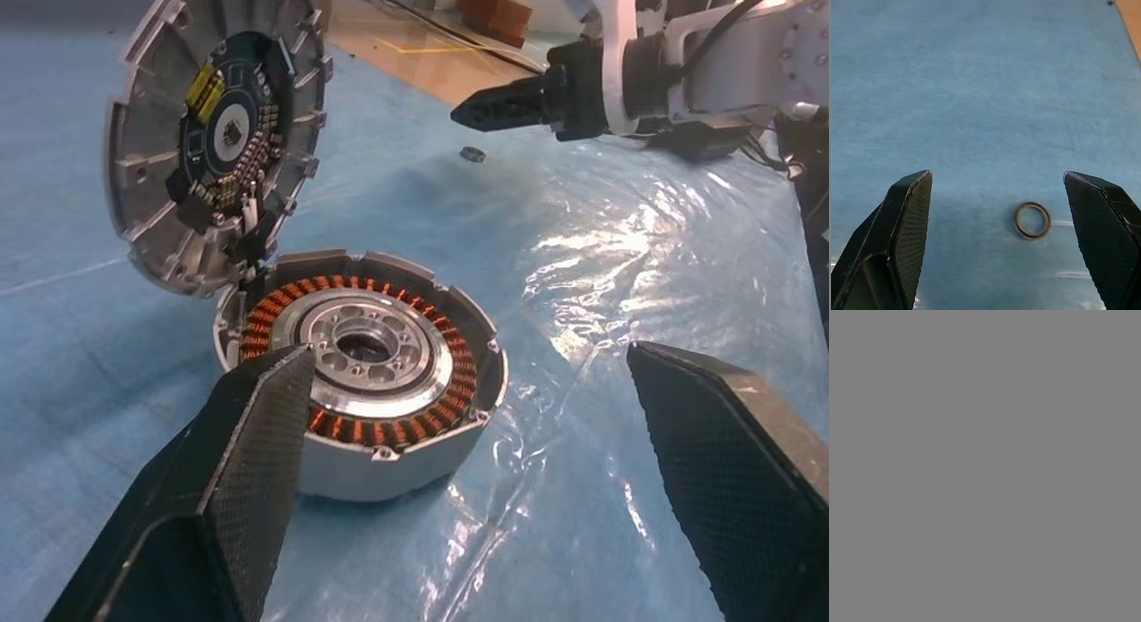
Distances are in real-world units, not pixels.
[request] Determine the distance from the spot at pixel (1111, 62) to the spot at pixel (1080, 20). Round it.
[reply] My estimate is 6 cm.
[request] Is the gap between the camera and the spot at pixel (1025, 75) smaller than 8 cm?
[reply] No
[request] What is the direct line distance between the spot at pixel (883, 25) and the spot at pixel (899, 281)? Round it.
[reply] It's about 22 cm.
